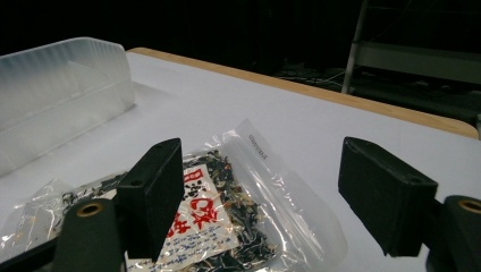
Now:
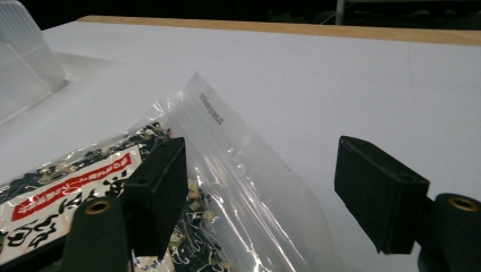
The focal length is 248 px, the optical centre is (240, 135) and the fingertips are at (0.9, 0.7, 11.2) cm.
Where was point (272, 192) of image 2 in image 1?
[304, 207]
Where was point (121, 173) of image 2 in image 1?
[197, 182]
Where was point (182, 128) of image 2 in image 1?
[235, 157]
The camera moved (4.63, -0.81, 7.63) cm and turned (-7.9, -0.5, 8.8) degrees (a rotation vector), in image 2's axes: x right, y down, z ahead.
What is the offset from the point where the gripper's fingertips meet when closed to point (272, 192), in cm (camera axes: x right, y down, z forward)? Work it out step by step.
Same point in image 1: (304, 207)
Lens distortion: small
Without the rotation = (304, 207) rotated by (7.9, 0.5, -8.8) degrees = (312, 161)
Shift in x = 312 - 272 = 40 px
Pixels from centre = 312 - 240 = 72 px
Depth = (focal length * move right - pixels from centre * move ahead) / shift = (248 * 4.63 - 72 * 7.63) / 40 = (1148.24 - 549.36) / 40 = 598.88 / 40 = 15.0 cm
Right of the camera = (x - centre x) * depth / focal length = (272 - 240) * 15.0 / 248 = 1.9 cm
Down from the camera = (y - centre y) * depth / focal length = (192 - 135) * 15.0 / 248 = 3.4 cm
From the fingertips = (right, down, depth) - fingertips = (1.9, 3.4, 15.0) - (0.9, 0.7, 11.2) = (1.0, 2.7, 3.8) cm
Is that point where the fingertips would close? no
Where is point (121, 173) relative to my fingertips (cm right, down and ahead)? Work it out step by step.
Same point in image 1: (197, 182)
Lens distortion: small
Without the rotation = (197, 182) rotated by (7.9, 0.5, -8.8) degrees = (205, 153)
Shift in x = 205 - 121 = 84 px
Pixels from centre = 205 - 240 = -35 px
Depth = (focal length * move right - pixels from centre * move ahead) / shift = (248 * 4.63 - (-35) * 7.63) / 84 = (1148.24 - (-267.05)) / 84 = 1415.29 / 84 = 16.8 cm
Right of the camera = (x - centre x) * depth / focal length = (121 - 240) * 16.8 / 248 = -8.1 cm
Down from the camera = (y - centre y) * depth / focal length = (173 - 135) * 16.8 / 248 = 2.6 cm
From the fingertips = (right, down, depth) - fingertips = (-8.1, 2.6, 16.8) - (0.9, 0.7, 11.2) = (-9.0, 1.9, 5.6) cm
Is that point where the fingertips would close? no
